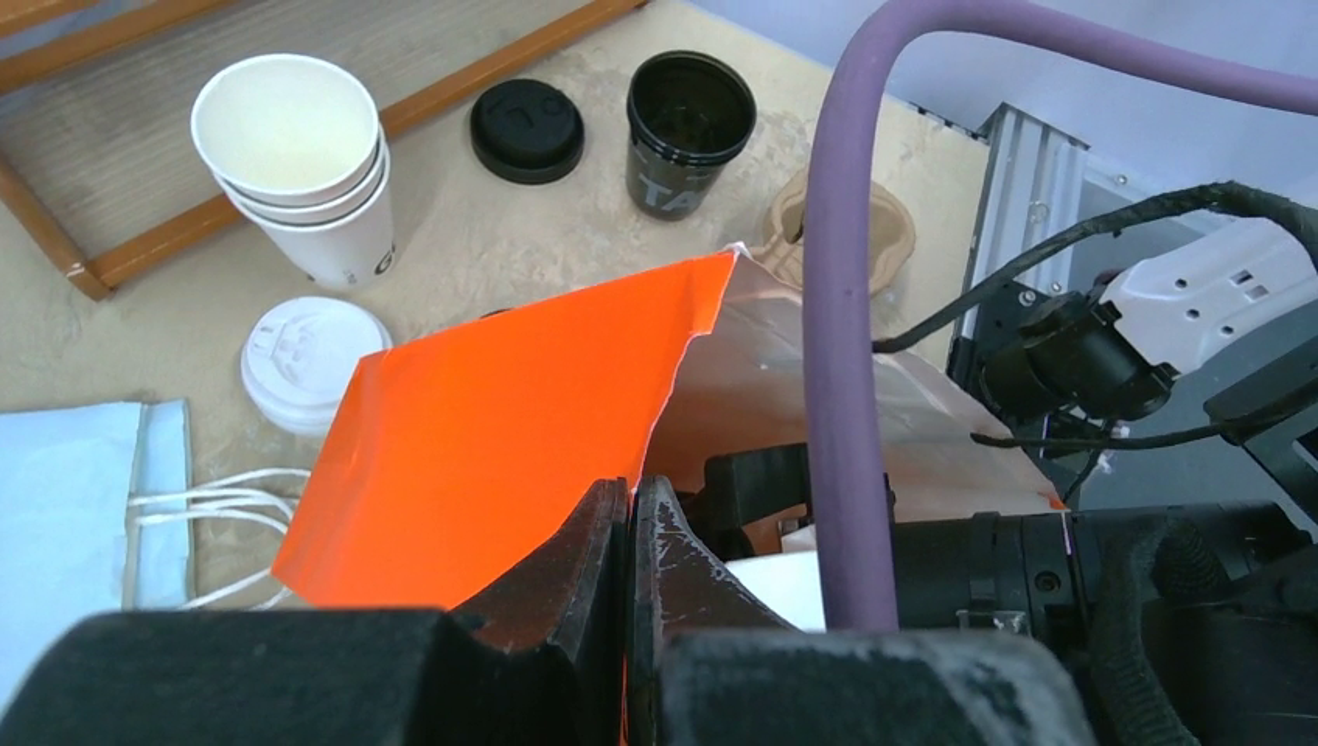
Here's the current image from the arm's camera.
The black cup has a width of 8.2 cm.
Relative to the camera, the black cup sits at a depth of 48.1 cm.
